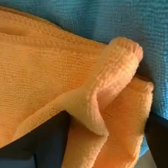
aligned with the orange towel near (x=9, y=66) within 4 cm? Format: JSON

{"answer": false}

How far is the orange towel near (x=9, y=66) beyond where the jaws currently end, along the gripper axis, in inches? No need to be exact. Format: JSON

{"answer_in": 1}

